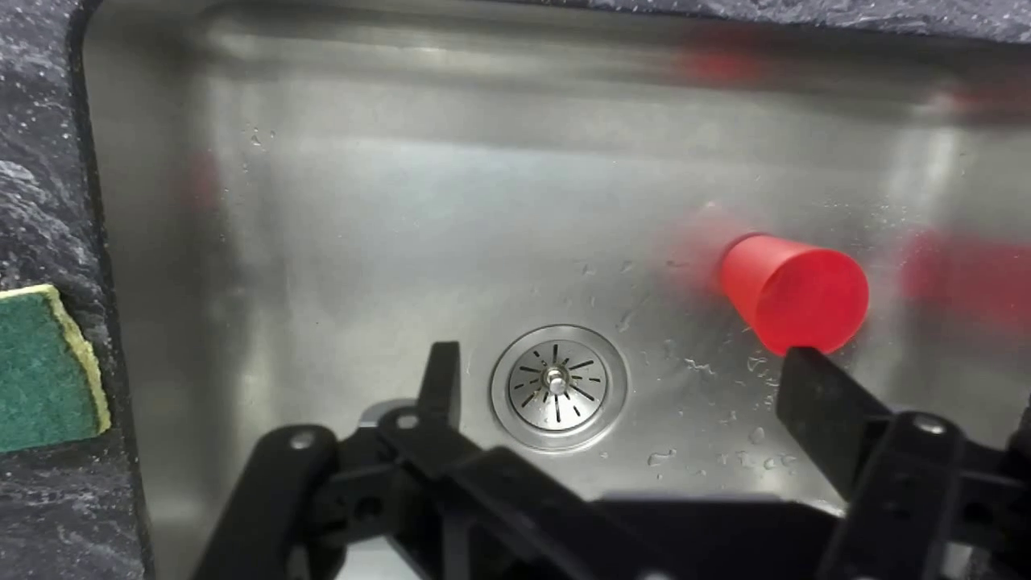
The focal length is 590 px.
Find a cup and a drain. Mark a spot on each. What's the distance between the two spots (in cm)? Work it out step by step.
Cup: pixel (793, 293), depth ≈ 41.1 cm
Drain: pixel (556, 387), depth ≈ 50.6 cm
Difference across the image ≈ 17.8 cm
Depth difference = 50.6 - 41.1 = 9.5 cm
Straight-line distance = √(difference across the image² + depth difference²) = √(17.8² + 9.5²) = 20.2 cm
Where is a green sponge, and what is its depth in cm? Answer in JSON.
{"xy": [44, 379], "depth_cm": 31.2}
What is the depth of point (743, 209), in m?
0.464
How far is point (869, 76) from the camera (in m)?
0.406
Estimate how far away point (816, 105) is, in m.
0.430
